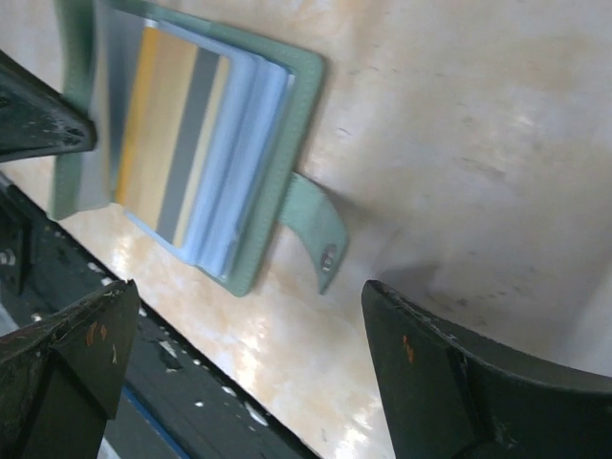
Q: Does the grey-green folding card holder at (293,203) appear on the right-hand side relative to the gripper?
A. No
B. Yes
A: B. Yes
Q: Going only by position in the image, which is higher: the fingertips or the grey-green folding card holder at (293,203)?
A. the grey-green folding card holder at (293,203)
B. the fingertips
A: A. the grey-green folding card holder at (293,203)
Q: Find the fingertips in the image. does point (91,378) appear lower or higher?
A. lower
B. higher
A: A. lower
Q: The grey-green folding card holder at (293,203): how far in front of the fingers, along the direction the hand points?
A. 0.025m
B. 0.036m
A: B. 0.036m
